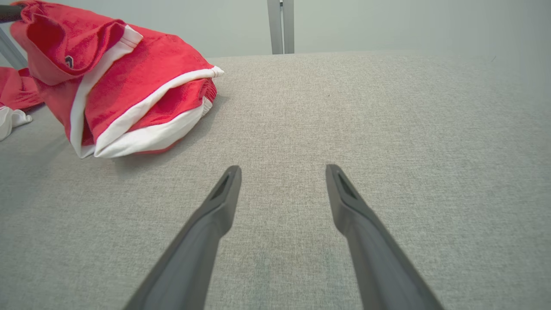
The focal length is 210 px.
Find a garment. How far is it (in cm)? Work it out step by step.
Position in the image: (123, 78)
Edges: (86, 156), (124, 23)
Size in pixels = √((124 − 86)² + (156 − 23)²) = 138 px
Real size ≈ 14.3 cm
Depth = focal length × real size ÷ size in pixels = 210 × 14.3 ÷ 138 = 21.8 cm
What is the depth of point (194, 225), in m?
0.072
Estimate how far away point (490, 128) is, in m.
0.224
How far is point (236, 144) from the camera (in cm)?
22.7
